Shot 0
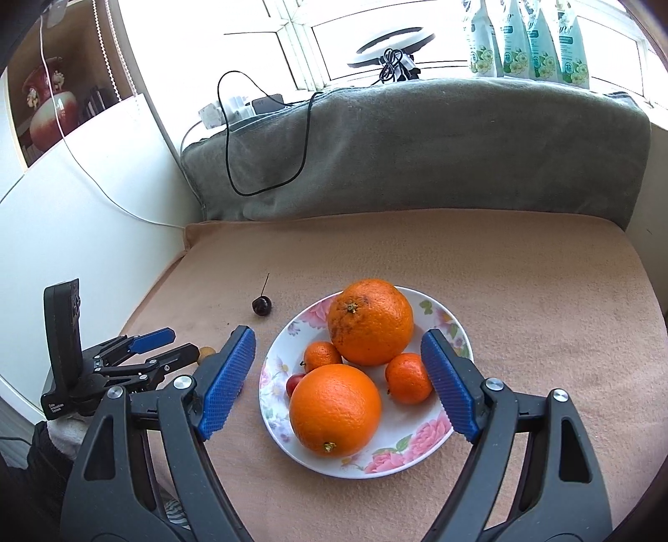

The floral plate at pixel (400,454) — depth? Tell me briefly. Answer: Roughly 5.3 inches from the viewpoint.
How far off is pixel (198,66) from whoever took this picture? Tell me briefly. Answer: 17.4 inches from the camera.
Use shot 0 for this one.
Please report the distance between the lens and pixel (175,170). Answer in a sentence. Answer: Pixel (175,170) sits about 18.6 inches away.
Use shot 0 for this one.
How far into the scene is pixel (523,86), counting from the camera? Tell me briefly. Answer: Maybe 7.0 inches.
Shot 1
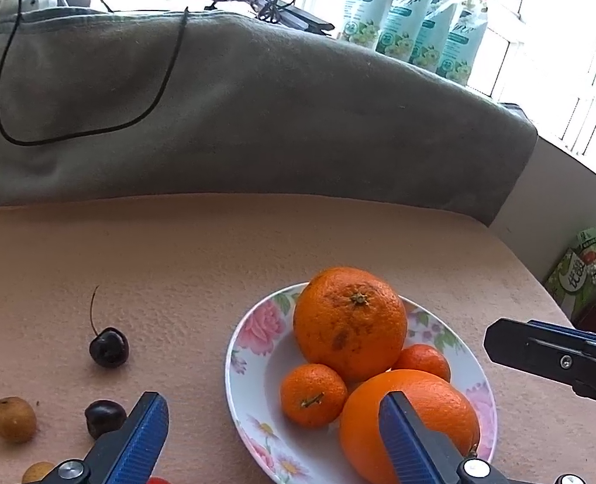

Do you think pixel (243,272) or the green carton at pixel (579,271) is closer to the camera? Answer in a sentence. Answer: The nearer one is pixel (243,272).
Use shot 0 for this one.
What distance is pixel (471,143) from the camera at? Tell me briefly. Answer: Somewhere near 9.8 inches.
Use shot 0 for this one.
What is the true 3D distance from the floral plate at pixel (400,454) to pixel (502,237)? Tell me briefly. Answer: Around 10.6 inches, point to point.
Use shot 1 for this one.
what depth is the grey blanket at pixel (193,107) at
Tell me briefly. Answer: About 11.5 inches.
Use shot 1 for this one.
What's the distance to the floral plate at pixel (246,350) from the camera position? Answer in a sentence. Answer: The floral plate at pixel (246,350) sits about 8.0 inches away.
